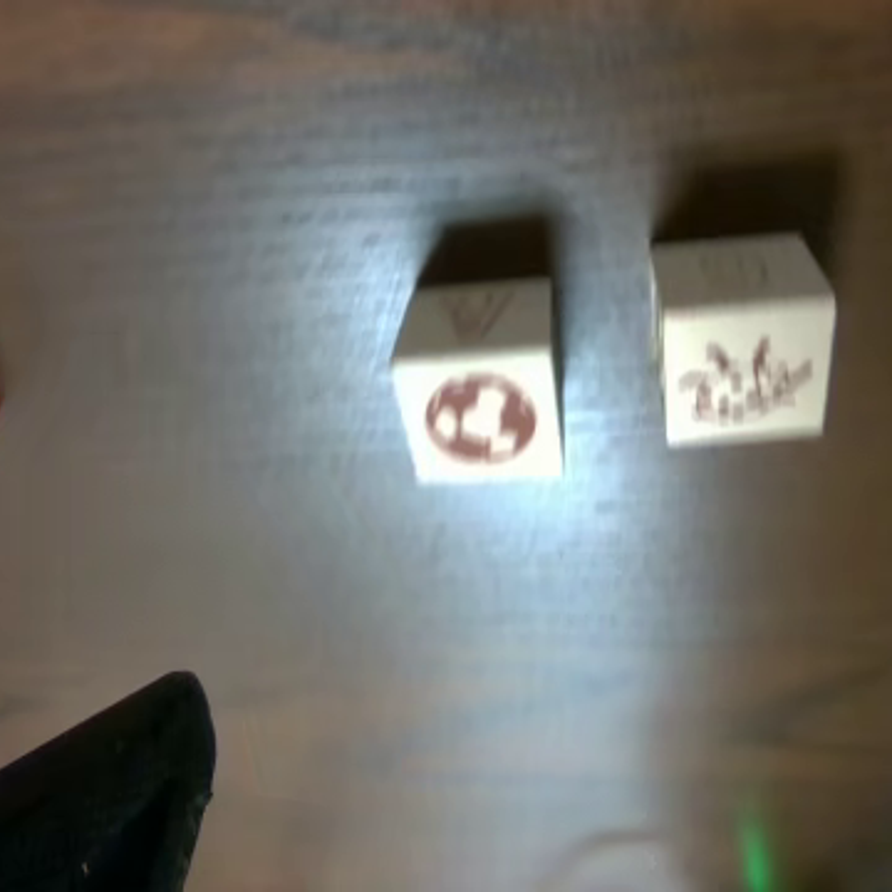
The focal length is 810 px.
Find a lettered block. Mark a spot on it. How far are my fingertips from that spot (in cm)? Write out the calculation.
Where the fingertips would meet: pixel (551, 737), depth ≈ 9.5 cm
Lettered block: pixel (474, 348), depth ≈ 15.0 cm
Forward = object depth - fingertip depth = 15.0 - 9.5 = 5.5 cm
Right of the fingertips ≈ -1.4 cm
Down from the fingertips ≈ -5.2 cm
Total distance = √(forward² + right² + down²) = √(5.5² + (-1.4)² + (-5.2)²) = 7.7 cm
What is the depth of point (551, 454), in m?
0.16
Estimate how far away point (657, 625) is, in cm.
23.8
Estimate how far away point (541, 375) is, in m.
0.15
